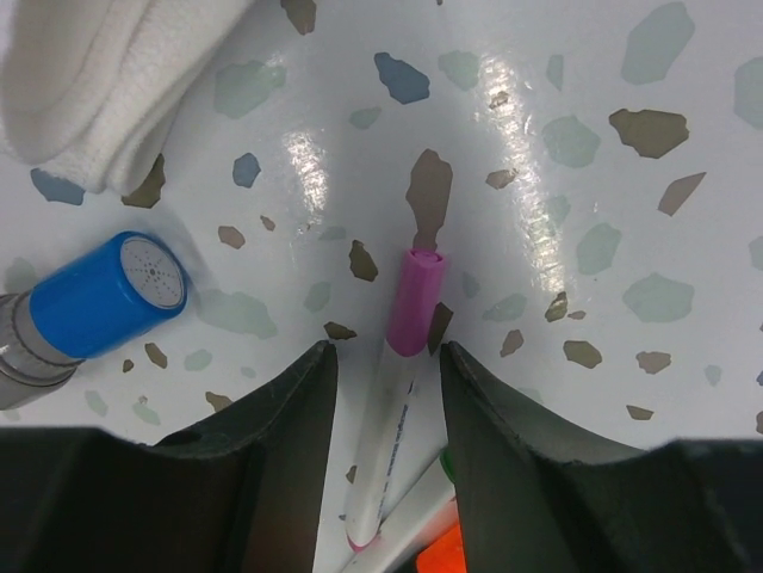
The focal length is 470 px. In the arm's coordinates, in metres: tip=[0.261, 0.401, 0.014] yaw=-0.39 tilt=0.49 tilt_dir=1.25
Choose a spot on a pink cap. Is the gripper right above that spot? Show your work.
Pink cap: pixel (415, 301)
Spot straight below the gripper: (386, 350)
Offset right in the image ≈ 0.009 m
Offset up in the image ≈ 0.019 m
Image right, in the arm's axes = (cos(yaw), sin(yaw)) = (cos(-0.39), sin(-0.39)) = (0.925, -0.380)
Image up, in the arm's axes = (-sin(yaw), cos(yaw)) = (0.380, 0.925)
Move = offset right × image right + offset up × image up = 0.009 × (0.925, -0.380) + 0.019 × (0.380, 0.925) = (0.016, 0.014) m
Target = tip + move = (0.261, 0.401) + (0.016, 0.014) = (0.277, 0.415) m
Length of the move = √(0.016² + 0.014²) = 0.021 m
Lined up (within 0.02 m)? 0.021 ≥ 0.02, so no
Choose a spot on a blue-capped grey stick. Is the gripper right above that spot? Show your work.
Blue-capped grey stick: pixel (101, 305)
Spot straight below the gripper: (386, 350)
Offset right in the image ≈ -0.073 m
Offset up in the image ≈ 0.024 m
Image right, in the arm's axes = (cos(yaw), sin(yaw)) = (cos(-0.39), sin(-0.39)) = (0.925, -0.380)
Image up, in the arm's axes = (-sin(yaw), cos(yaw)) = (0.380, 0.925)
Move = offset right × image right + offset up × image up = -0.073 × (0.925, -0.380) + 0.024 × (0.380, 0.925) = (-0.058, 0.050) m
Target = tip + move = (0.261, 0.401) + (-0.058, 0.050) = (0.203, 0.451) m
Length of the move = √((-0.058)² + 0.050²) = 0.077 m
Lined up (within 0.02 m)? 0.077 ≥ 0.02, so no
